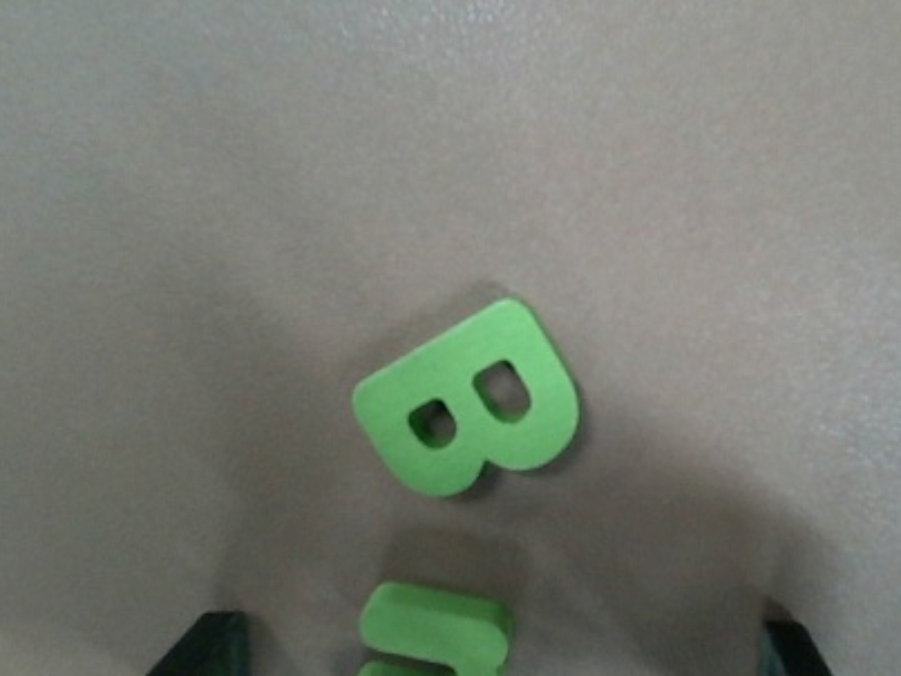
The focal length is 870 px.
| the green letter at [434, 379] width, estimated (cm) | 3.0 |
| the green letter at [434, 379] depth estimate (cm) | 12.9 |
